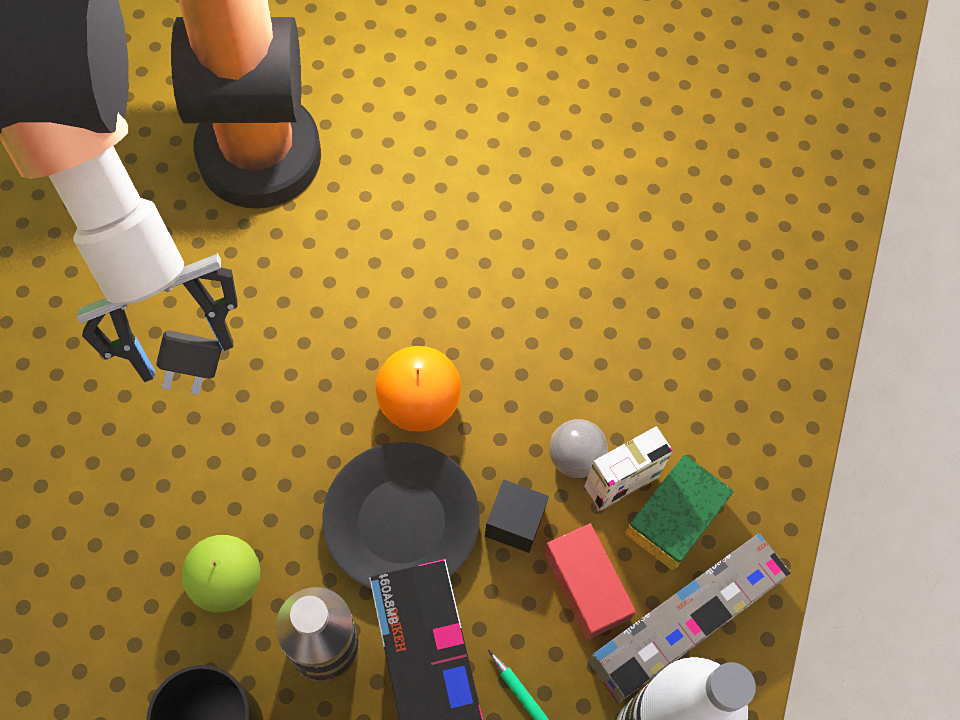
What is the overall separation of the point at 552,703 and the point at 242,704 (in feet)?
0.915

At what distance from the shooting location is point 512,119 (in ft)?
4.345

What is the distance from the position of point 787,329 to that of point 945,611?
2.762 feet

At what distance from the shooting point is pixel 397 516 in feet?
3.702

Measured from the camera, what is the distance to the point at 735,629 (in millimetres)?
1100

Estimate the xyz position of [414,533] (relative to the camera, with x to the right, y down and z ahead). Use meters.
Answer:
(-0.063, 0.166, 1.122)

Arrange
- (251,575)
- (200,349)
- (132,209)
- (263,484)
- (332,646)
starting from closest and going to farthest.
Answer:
(132,209) < (200,349) < (332,646) < (251,575) < (263,484)

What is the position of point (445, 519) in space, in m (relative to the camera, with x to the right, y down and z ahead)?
(-0.033, 0.153, 1.128)

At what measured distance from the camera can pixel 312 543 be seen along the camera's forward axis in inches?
44.05

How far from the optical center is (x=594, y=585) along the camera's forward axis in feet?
3.530

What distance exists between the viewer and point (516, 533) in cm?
108.3

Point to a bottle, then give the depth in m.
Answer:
[318,634], 0.959 m

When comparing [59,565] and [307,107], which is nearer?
[59,565]

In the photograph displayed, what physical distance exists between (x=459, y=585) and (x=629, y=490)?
0.186 metres

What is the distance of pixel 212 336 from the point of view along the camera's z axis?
1203mm

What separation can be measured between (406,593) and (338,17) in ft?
2.640

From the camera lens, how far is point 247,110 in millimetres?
1130

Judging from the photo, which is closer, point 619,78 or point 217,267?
point 217,267

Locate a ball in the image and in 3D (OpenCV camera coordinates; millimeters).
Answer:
[577, 447], at (92, 83, 1109)
